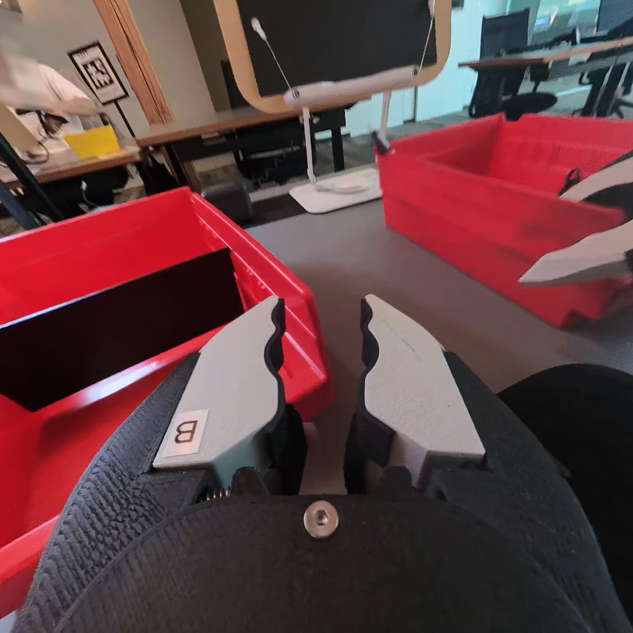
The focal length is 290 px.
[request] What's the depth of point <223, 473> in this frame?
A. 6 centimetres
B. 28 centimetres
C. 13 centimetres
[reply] A. 6 centimetres
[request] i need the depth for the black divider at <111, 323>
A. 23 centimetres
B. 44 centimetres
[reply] A. 23 centimetres
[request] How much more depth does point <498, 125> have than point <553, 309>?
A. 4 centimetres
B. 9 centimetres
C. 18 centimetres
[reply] C. 18 centimetres
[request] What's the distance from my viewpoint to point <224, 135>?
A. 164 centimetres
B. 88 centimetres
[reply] A. 164 centimetres
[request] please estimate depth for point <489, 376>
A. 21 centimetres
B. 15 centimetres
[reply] A. 21 centimetres
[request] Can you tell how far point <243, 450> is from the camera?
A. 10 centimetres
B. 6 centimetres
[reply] B. 6 centimetres
